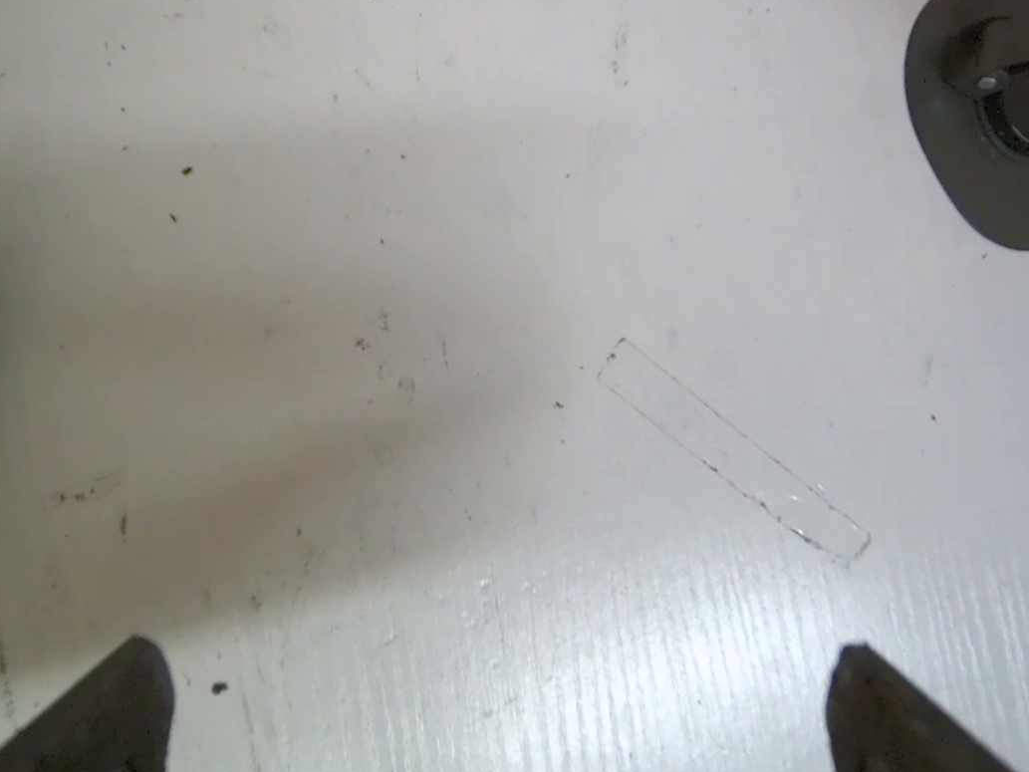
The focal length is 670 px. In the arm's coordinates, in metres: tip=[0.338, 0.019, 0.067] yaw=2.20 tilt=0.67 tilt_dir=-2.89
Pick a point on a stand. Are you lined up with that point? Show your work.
Stand: at (1010, 106)
Where the gripper would land, going straight down: (429, 579)
Offset right in the picture ≈ 0.175 m
Offset up in the picture ≈ 0.119 m
Picture right, in the arm's axes = (cos(yaw), sin(yaw)) = (cos(2.20), sin(2.20)) = (-0.589, 0.808)
Picture up, in the arm's axes = (-sin(yaw), cos(yaw)) = (-0.808, -0.589)
Move = offset right * picture right + offset up * picture up = 0.175 * (-0.589, 0.808) + 0.119 * (-0.808, -0.589) = (-0.199, 0.071) m
Goal = tip + move = (0.338, 0.019) + (-0.199, 0.071) = (0.139, 0.090) m
Distance to move = sqrt((-0.199)^2 + 0.071^2) = 0.211 m
Lined up (within 0.02 m)? 0.211 >= 0.02, so no
